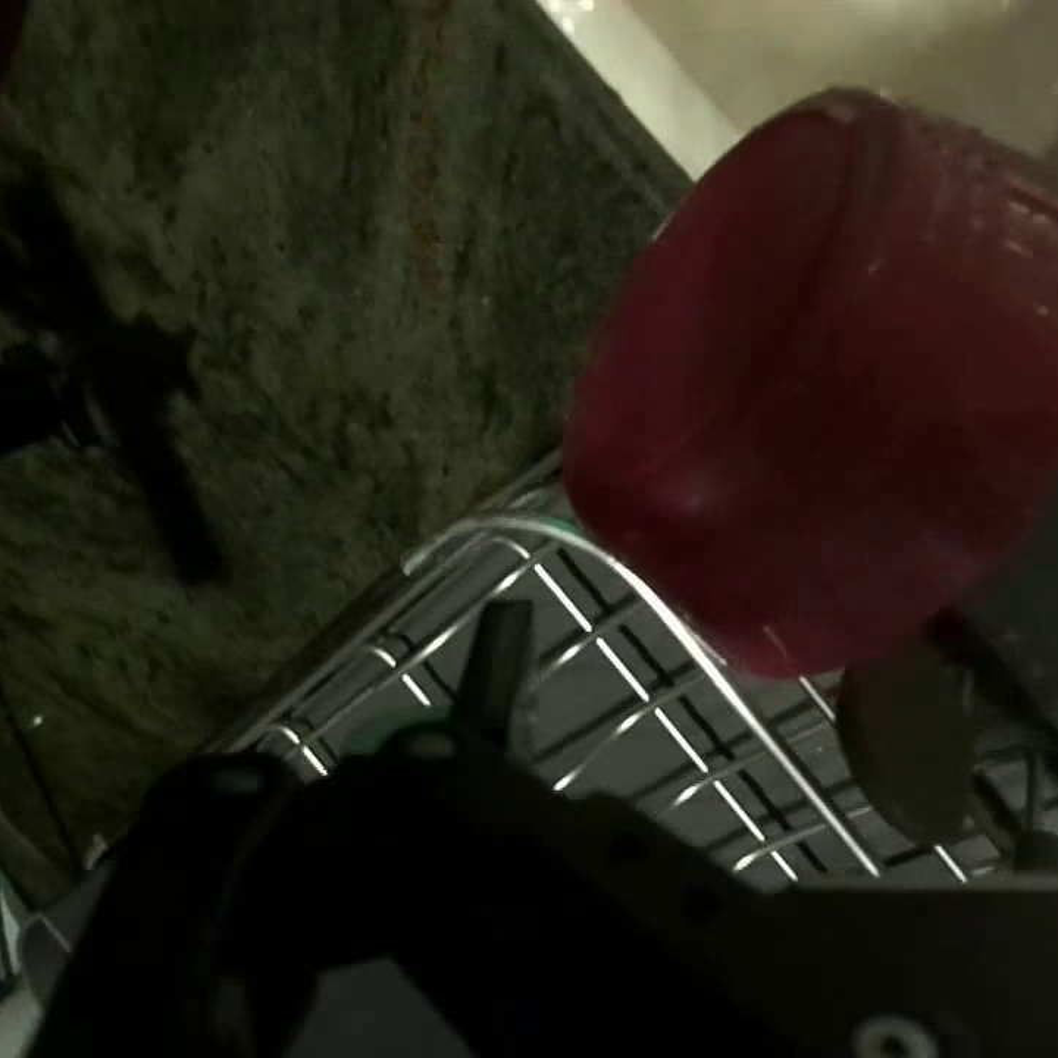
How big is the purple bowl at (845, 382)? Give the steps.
Physical size: about 9.9 cm
Edges: (669, 601), (1019, 156)
Size in the image = sqrt((1019 - 669)^2 + (601 - 156)^2) = 566 px
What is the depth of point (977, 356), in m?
0.16
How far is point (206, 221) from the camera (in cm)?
42.8
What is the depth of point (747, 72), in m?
0.36
